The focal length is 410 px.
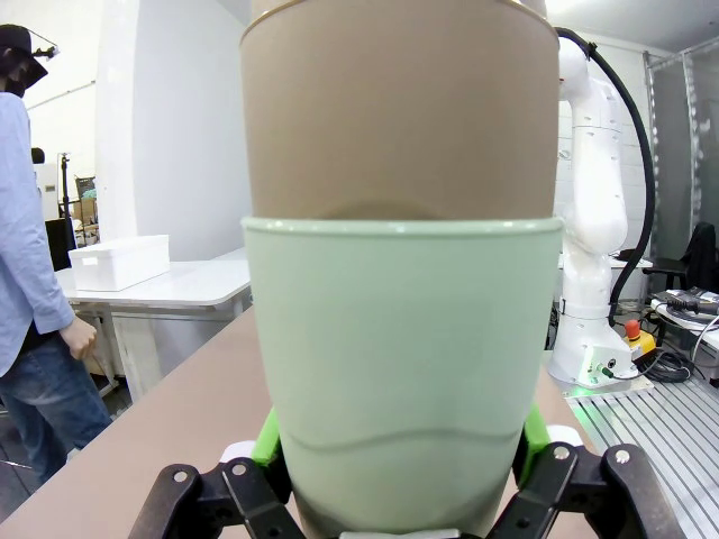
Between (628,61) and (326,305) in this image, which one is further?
(628,61)

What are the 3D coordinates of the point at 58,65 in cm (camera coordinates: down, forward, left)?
(-184.1, 248.9, 262.1)

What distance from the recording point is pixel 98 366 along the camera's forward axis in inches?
88.41

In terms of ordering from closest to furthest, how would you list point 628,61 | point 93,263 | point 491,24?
point 491,24
point 93,263
point 628,61

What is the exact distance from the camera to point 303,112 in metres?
0.073

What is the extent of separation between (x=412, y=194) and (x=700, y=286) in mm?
3051

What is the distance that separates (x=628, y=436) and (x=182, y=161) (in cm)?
240.5

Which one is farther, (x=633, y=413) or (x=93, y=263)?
(x=93, y=263)

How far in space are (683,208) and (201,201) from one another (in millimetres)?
4062

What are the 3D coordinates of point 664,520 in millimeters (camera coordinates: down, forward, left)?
(56, 62, -70)

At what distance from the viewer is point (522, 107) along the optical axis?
0.072m

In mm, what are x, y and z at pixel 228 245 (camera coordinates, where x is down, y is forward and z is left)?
(-232, 2858, 959)

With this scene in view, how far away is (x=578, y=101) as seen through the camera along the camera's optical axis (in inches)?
26.68

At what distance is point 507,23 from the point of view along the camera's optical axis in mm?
66

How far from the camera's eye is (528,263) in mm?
77

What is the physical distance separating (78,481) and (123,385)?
2.376 metres

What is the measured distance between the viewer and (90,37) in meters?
2.433

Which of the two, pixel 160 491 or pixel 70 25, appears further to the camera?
pixel 70 25

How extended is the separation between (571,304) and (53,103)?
156.17 inches

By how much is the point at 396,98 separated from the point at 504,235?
1.26 inches

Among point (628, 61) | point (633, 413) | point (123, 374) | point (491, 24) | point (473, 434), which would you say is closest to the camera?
point (491, 24)

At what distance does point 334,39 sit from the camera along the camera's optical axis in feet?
0.218

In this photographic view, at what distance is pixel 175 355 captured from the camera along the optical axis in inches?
81.71
